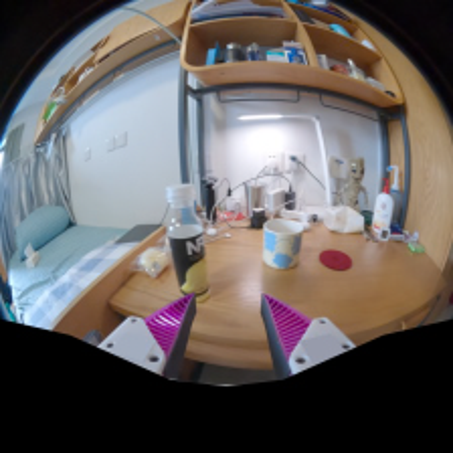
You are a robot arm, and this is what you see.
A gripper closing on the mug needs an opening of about eight centimetres.
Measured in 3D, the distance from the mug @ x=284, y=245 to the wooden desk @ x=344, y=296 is seventeen centimetres.
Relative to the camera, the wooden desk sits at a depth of twenty-seven centimetres.
